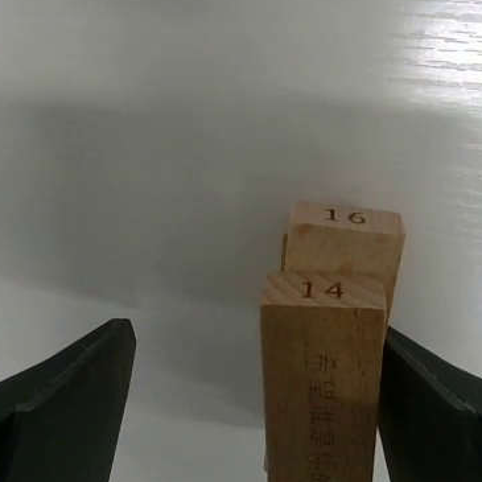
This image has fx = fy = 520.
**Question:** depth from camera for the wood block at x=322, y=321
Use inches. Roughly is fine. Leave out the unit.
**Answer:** 4

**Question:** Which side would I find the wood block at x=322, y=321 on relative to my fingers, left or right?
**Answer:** right

